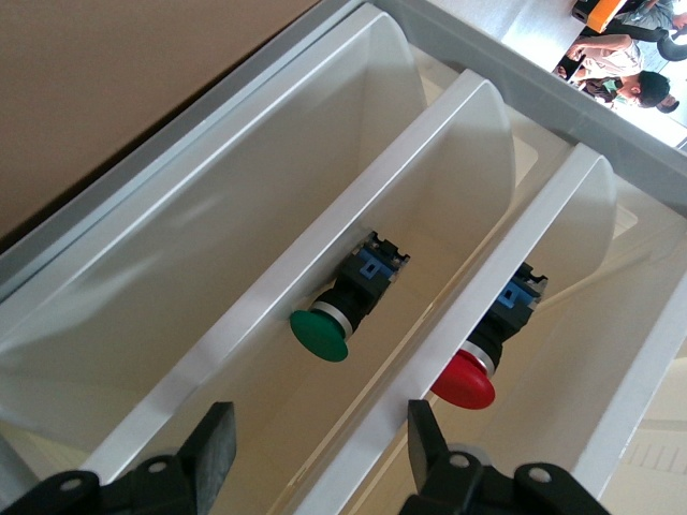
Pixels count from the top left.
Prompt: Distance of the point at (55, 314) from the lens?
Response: about 168 millimetres

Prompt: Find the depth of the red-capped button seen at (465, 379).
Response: about 193 millimetres

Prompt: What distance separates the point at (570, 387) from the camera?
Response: about 194 millimetres

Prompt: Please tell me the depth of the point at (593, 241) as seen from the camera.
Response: about 244 millimetres

